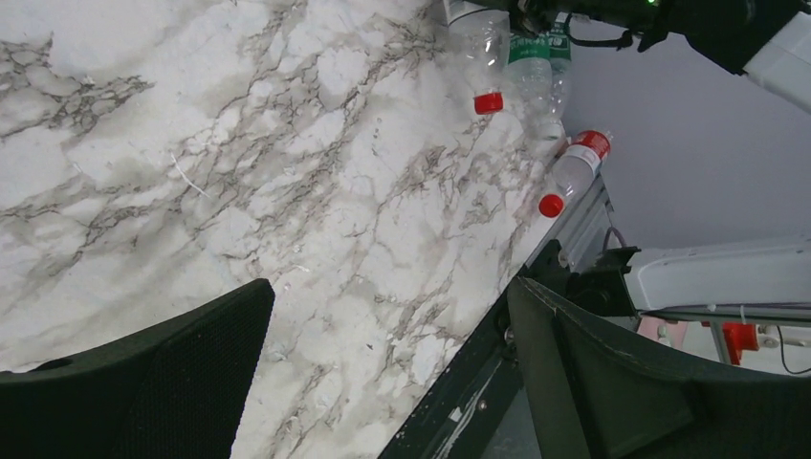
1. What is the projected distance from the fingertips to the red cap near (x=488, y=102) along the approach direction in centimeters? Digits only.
34.6
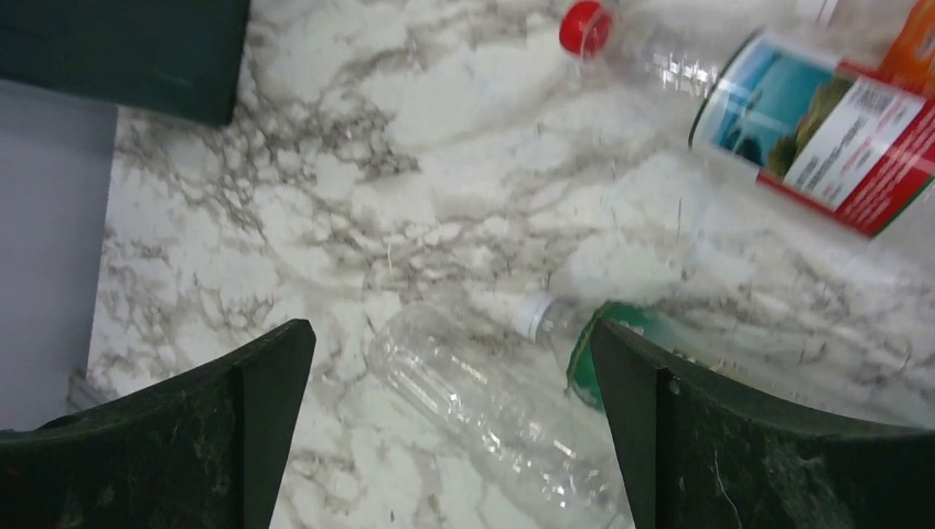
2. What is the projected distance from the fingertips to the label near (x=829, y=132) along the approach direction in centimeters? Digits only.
8.4
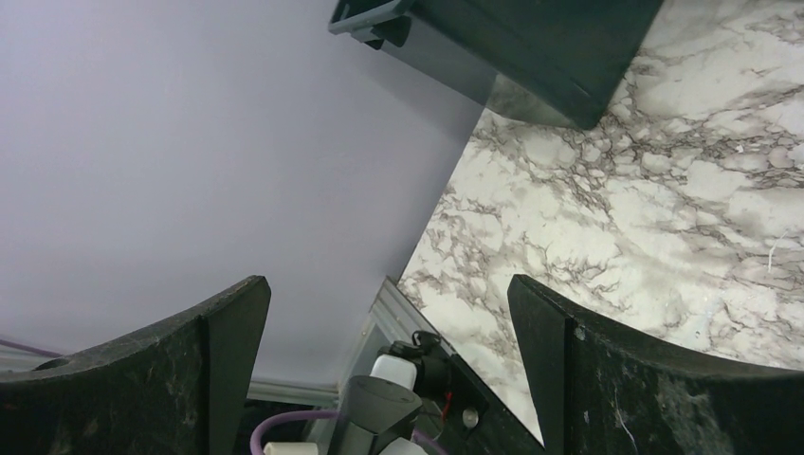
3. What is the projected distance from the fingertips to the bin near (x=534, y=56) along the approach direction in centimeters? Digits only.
37.8
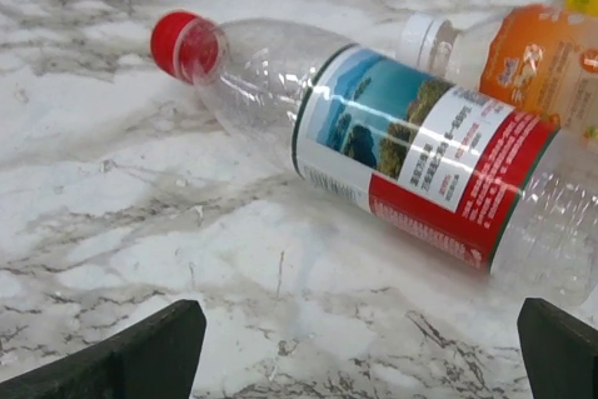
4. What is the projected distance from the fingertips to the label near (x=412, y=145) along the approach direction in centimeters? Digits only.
6.9
